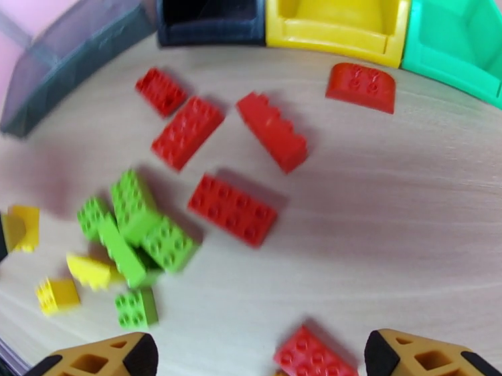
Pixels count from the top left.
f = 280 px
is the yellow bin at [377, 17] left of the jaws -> no
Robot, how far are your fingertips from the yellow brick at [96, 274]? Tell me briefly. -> 185 mm.
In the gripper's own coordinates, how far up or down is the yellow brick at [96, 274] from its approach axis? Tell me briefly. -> It's 61 mm down in the gripper's frame.
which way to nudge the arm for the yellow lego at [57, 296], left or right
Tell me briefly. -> For the yellow lego at [57, 296], it's left.
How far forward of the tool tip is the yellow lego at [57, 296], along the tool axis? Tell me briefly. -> The yellow lego at [57, 296] is 94 mm ahead.
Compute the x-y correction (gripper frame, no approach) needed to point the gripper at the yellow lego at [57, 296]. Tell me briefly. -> You'd move 199 mm left and 89 mm down.
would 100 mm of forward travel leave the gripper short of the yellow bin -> yes
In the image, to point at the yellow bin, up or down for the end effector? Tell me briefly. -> Up, in the image.
